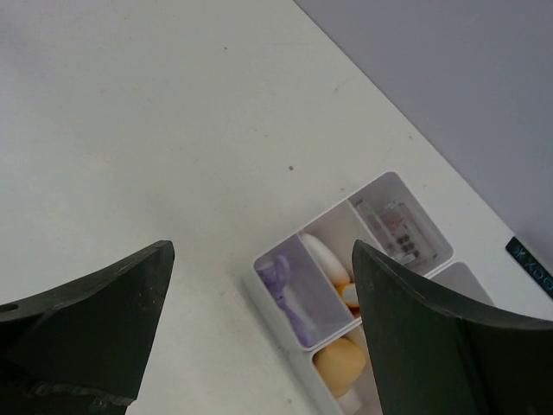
Could you work out the distance between pixel 97,87 and pixel 206,325? Use cm. No need to be exact.
32 cm
Which is nearer to us in this shot, pixel 448,177 or pixel 84,201?
Pixel 84,201
How much extra depth does pixel 276,124 have over pixel 206,325? Use cm. No need to be exact.
12 cm
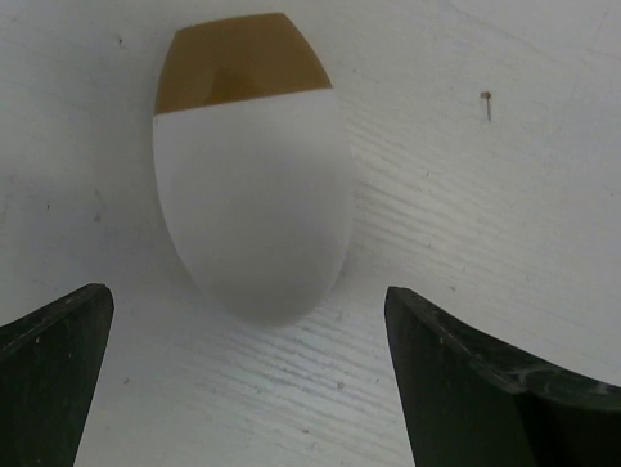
Could you work out the distance between pixel 505,113 and pixel 388,210? Use cm. No need to be exact.
5 cm
Which is nearer to us in this shot, pixel 518,34 or pixel 418,328?
Pixel 418,328
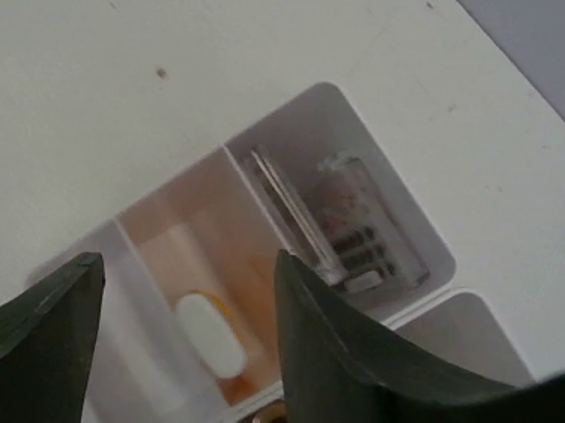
Could you work out the distance between pixel 36,267 and pixel 117,83? Use cm. No need to be exact.
12 cm
Which is nearer to us in this shot, pixel 274,404 or pixel 117,83?
Pixel 274,404
